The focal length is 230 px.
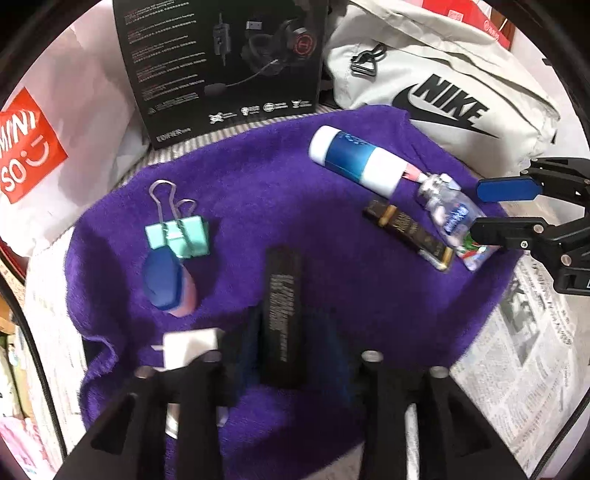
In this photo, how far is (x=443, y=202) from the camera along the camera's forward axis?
0.145 metres

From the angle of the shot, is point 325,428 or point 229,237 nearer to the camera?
point 325,428

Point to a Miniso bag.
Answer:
(30, 148)

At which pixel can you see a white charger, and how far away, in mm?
(192, 345), 94 mm

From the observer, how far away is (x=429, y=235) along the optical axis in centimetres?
14.7

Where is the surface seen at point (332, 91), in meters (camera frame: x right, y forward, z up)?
(0.060, 0.265, 0.243)

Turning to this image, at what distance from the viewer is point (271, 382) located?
103mm

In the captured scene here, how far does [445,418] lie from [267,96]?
0.975 feet

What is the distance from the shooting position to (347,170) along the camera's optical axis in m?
0.166

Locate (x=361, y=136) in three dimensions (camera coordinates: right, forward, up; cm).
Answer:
(7.3, 20.6, 12.6)

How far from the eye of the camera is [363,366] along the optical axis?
0.071 metres

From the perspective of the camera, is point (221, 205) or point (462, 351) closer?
point (462, 351)

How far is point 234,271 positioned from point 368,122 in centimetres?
20.1

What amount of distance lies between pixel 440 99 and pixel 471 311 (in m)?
0.232

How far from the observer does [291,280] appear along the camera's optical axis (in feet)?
0.412

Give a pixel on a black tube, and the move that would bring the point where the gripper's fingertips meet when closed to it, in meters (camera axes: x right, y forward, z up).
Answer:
(282, 314), offset (-0.004, -0.013, 0.004)

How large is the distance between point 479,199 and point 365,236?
0.131 m

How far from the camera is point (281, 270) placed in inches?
5.04

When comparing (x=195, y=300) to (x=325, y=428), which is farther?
(x=195, y=300)

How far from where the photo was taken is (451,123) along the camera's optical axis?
0.611 feet
